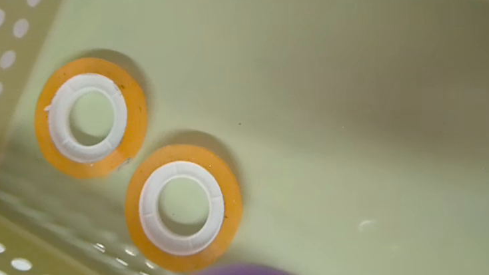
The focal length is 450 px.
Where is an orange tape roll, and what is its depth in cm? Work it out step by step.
Pixel: (88, 74)
Endpoints: (34, 117), (146, 117)
Apparent span = 146 - 34 = 112 px
True span: about 5.6 cm
Distance from the camera = focal length * true span / apparent span = 450 * 5.6 / 112 = 22.5 cm
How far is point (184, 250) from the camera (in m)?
0.213
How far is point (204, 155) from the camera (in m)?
0.216
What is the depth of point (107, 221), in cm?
22.2
